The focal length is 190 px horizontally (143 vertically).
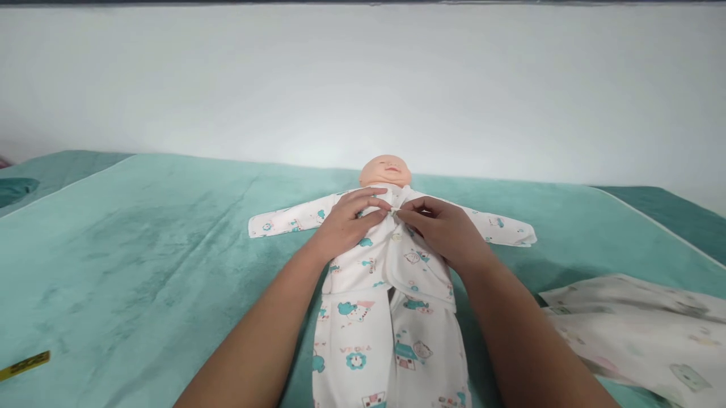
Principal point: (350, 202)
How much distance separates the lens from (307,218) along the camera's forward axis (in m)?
0.34

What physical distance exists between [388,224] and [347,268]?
9.1cm

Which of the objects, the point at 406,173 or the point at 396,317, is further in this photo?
the point at 406,173

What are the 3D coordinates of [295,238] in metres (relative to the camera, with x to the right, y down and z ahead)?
(-0.103, 0.090, 0.347)

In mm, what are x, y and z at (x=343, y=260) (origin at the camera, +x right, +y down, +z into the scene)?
(-9, 100, 240)

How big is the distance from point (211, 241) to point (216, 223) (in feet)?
0.17

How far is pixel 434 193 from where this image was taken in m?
0.44

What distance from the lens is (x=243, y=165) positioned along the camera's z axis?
1.762 feet

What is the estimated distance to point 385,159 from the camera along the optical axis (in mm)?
361

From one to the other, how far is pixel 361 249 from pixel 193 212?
359 millimetres

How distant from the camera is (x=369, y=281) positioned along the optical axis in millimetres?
210

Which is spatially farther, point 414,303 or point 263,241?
point 263,241

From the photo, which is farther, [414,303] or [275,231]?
[275,231]

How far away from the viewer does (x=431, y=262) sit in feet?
0.72

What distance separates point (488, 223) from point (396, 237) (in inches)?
7.85

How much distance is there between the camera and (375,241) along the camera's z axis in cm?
23.8

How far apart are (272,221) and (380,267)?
0.22m

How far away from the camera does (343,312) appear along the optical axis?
201mm

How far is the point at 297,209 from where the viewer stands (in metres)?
0.34

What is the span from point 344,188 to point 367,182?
0.348ft

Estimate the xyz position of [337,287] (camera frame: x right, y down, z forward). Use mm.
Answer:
(-15, 137, 223)
